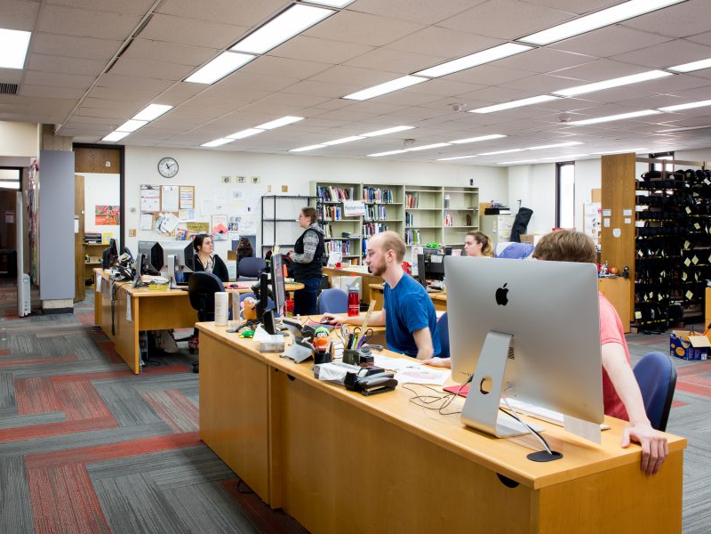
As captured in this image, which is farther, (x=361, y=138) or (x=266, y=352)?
(x=361, y=138)

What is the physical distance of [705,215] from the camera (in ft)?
30.3

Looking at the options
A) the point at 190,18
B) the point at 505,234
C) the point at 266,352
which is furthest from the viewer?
the point at 505,234

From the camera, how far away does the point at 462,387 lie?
7.92ft

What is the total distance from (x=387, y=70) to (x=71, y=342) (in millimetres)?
4925

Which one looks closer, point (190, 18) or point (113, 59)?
point (190, 18)

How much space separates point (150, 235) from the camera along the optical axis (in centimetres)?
1182

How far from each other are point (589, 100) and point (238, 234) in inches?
289

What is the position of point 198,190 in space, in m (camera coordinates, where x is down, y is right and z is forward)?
(-1.44, -2.93, 12.11)

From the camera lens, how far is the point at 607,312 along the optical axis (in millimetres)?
2205

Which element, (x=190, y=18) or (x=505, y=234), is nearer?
(x=190, y=18)

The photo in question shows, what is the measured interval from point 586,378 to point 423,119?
7.00 m

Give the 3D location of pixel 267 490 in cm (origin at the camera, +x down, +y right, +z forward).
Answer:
(113, -45, 327)

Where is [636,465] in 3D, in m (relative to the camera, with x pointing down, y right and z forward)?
(0.57, 0.82, 1.86)

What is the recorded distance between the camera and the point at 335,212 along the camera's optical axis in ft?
42.8

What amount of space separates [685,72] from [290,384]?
478 centimetres

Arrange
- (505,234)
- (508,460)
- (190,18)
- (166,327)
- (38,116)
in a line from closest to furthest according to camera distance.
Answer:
(508,460) → (190,18) → (166,327) → (38,116) → (505,234)

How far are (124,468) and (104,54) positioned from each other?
3275 mm

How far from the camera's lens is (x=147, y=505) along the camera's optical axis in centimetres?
336

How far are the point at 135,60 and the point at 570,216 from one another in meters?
10.9

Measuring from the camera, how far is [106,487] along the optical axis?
3586 mm

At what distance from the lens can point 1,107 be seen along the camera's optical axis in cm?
762

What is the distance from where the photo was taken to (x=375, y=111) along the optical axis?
25.6ft
